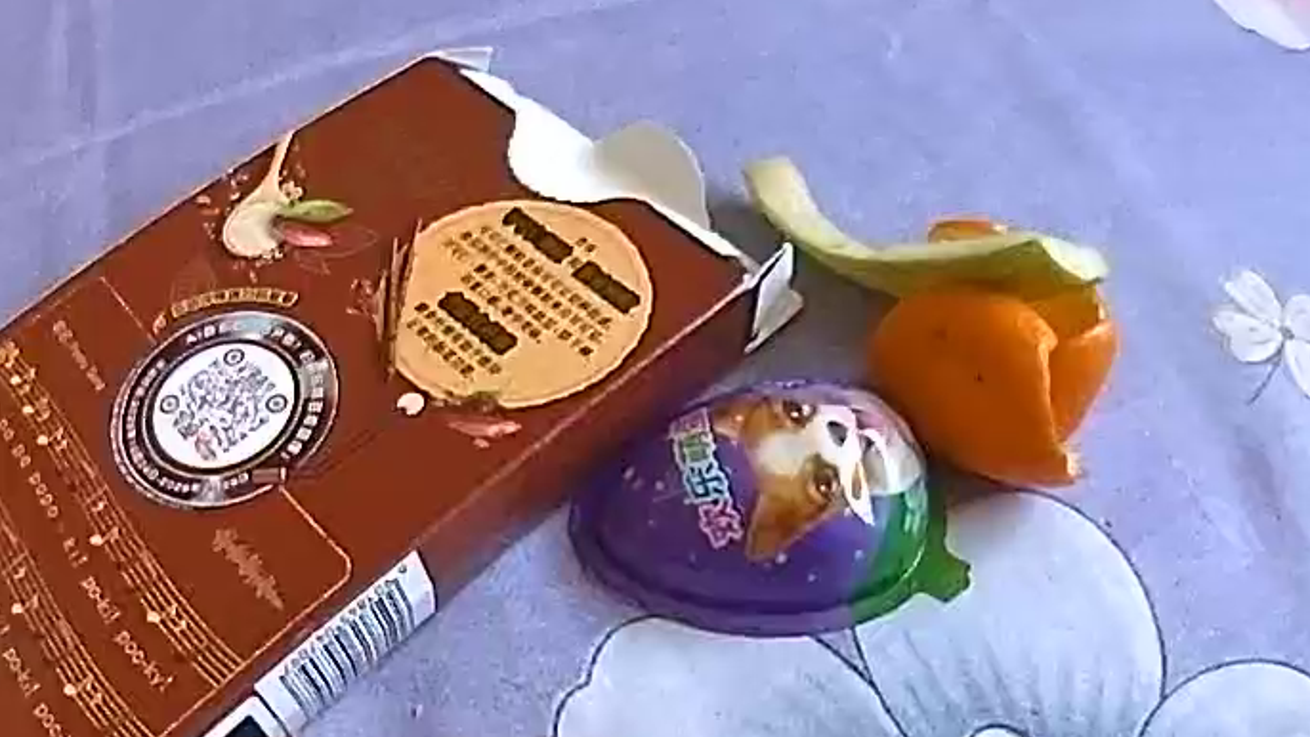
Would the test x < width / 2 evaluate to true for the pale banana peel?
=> No
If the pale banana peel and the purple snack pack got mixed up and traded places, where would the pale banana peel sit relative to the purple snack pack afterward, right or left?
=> Left
